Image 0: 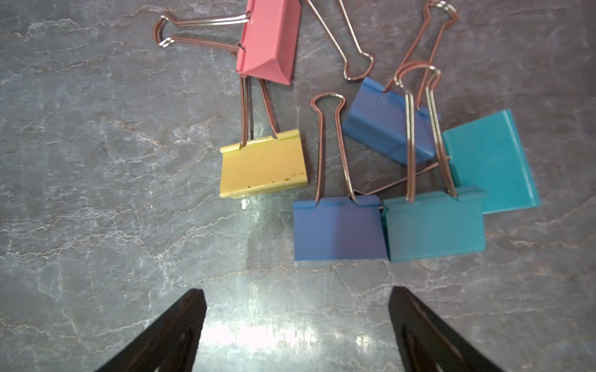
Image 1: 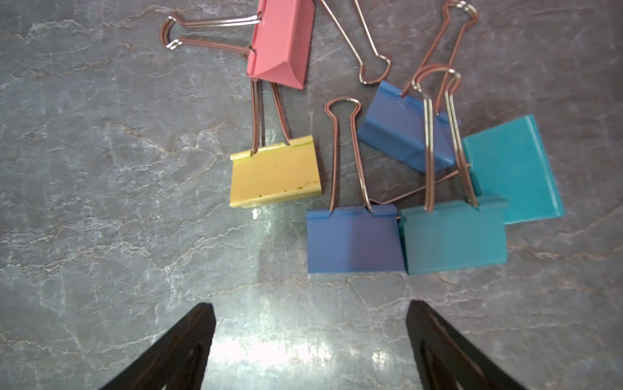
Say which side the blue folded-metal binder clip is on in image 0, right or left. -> Right.
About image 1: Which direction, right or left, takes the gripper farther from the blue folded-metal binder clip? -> Left.
